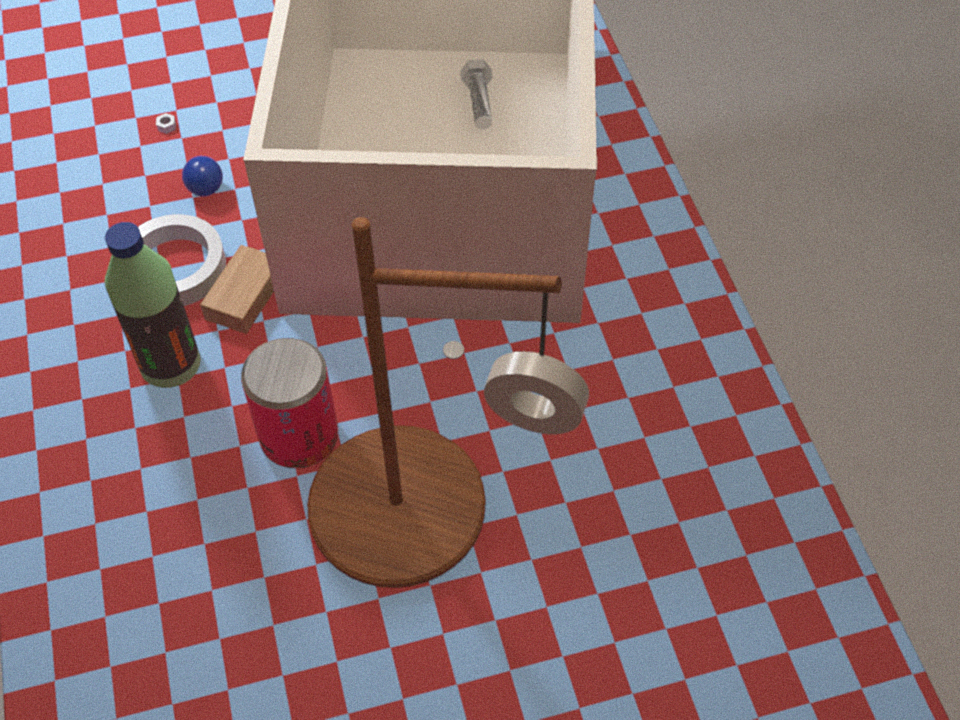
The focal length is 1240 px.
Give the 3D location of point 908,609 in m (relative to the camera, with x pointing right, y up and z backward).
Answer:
(0.642, -0.374, -1.852)

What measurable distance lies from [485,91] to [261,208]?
377mm

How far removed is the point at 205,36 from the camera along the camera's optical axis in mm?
1468

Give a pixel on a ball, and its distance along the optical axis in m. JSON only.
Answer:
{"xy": [202, 176], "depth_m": 1.291}

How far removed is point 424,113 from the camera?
54.68 inches

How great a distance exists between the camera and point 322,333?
1221 mm

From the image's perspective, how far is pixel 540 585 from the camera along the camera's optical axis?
1.067 metres

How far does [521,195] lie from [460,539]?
0.304 m

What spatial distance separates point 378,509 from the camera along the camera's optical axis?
1.094 metres

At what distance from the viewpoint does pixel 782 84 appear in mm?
2491

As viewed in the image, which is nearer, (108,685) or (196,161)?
(108,685)

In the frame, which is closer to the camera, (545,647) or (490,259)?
(545,647)

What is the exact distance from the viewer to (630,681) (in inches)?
40.11

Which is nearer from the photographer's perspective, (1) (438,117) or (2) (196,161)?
(2) (196,161)

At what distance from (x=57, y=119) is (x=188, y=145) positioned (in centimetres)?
15.8

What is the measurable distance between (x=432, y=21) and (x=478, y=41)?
0.059 meters

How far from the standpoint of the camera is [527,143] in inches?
53.61

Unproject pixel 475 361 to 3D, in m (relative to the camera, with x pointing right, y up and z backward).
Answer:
(-0.004, -0.001, -1.201)
